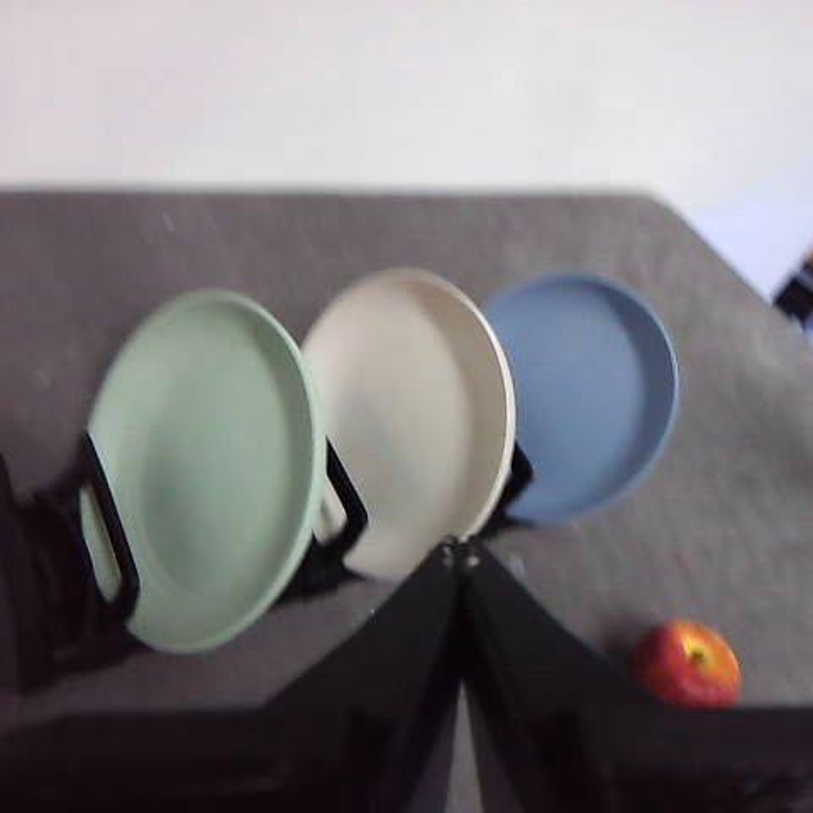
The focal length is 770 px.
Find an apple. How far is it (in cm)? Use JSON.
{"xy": [681, 661], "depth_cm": 50.5}
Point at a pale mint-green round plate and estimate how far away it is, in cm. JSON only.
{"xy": [207, 436], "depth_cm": 45.2}
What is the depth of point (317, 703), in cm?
7.9
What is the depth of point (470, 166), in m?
0.920
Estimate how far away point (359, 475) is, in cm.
53.2
